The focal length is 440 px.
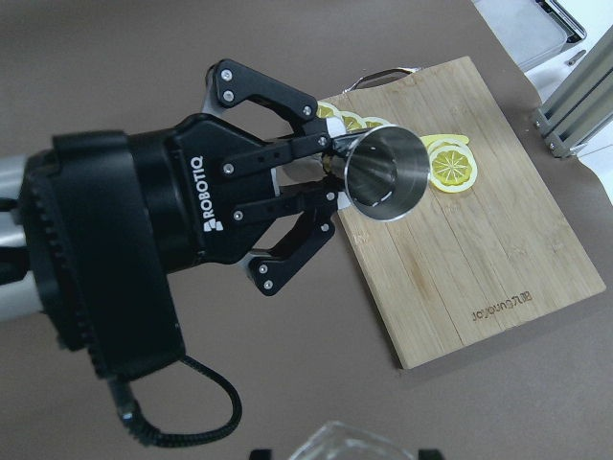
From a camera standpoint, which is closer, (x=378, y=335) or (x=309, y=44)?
(x=378, y=335)

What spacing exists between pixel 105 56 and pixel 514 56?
596 millimetres

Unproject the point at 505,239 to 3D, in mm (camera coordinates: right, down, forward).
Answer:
(219, 12, 492)

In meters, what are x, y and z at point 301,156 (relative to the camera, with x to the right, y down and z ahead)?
(-0.004, -0.040, 0.245)

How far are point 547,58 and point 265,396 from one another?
670mm

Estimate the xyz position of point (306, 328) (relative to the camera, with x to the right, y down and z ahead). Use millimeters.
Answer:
(-2, 106, 470)

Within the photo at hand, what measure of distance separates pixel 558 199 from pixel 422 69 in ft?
0.76

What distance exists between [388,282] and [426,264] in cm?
4.7

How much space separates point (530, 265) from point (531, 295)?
0.03 m

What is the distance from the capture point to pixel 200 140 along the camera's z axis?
21.8cm

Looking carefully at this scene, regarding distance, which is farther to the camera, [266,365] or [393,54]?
[393,54]

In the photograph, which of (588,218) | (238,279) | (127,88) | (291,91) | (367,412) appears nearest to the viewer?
(291,91)

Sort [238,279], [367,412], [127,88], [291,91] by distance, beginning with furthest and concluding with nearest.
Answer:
[127,88]
[238,279]
[367,412]
[291,91]

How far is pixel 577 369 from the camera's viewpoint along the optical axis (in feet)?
1.52

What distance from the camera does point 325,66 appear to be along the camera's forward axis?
0.58m

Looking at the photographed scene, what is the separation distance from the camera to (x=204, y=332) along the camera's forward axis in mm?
466

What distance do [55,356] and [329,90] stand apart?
0.44 meters

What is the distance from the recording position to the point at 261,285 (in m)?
0.25

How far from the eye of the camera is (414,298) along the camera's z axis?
467 mm

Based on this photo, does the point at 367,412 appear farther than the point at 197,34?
No

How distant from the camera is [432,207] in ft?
1.65

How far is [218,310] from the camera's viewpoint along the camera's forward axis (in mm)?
474

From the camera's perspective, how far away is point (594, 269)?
0.48 meters
